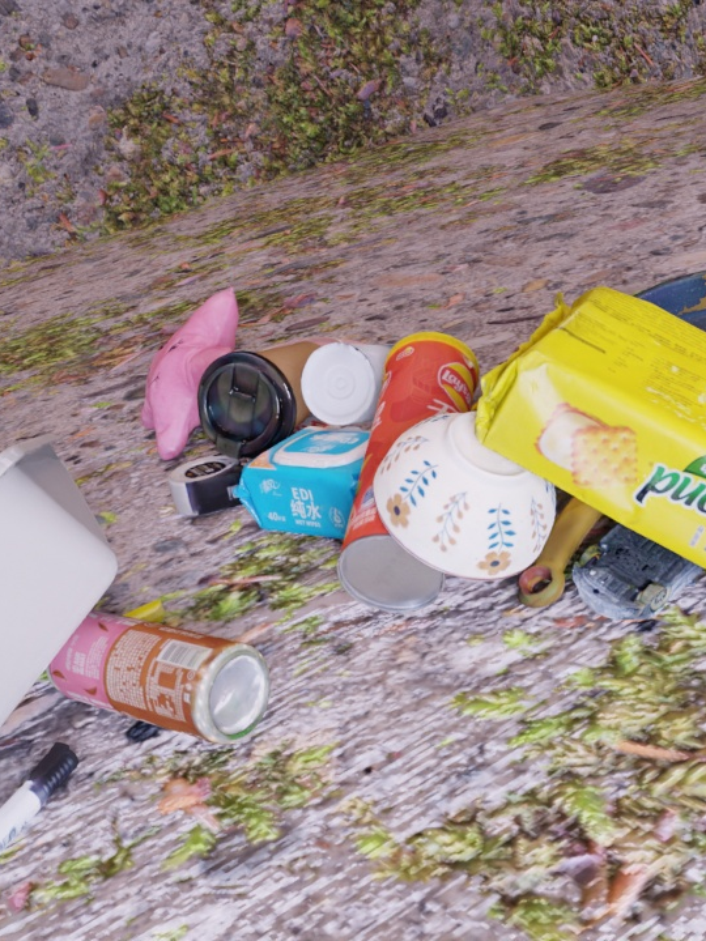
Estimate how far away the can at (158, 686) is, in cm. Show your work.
Edge pixels: (56, 654), (267, 703)
Physical span across the view ≈ 12.8 cm
Span in pixels = √((267 − 56)² + (703 − 654)²) = 217 px
Focal length ≈ 1200 px
Depth = focal length × physical span ÷ span in pixels = 1200 × 12.8 ÷ 217 = 70.8 cm
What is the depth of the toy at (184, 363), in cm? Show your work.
Edge pixels: (232, 290), (158, 454)
Physical span across the view ≈ 18.3 cm
Span in pixels = √((232 − 158)² + (454 − 290)²) = 180 px
Depth = focal length × physical span ÷ span in pixels = 1200 × 18.3 ÷ 180 = 122.0 cm
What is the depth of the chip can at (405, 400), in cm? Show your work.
Edge pixels: (436, 331), (385, 611)
Physical span across the view ≈ 19.4 cm
Span in pixels = √((436 − 385)² + (611 − 331)²) = 285 px
Depth = focal length × physical span ÷ span in pixels = 1200 × 19.4 ÷ 285 = 81.7 cm
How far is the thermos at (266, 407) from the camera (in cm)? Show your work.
Edge pixels: (198, 408), (308, 409)
Physical span across the view ≈ 9.6 cm
Span in pixels = √((308 − 198)² + (409 − 408)²) = 110 px
Depth = focal length × physical span ÷ span in pixels = 1200 × 9.6 ÷ 110 = 104.7 cm
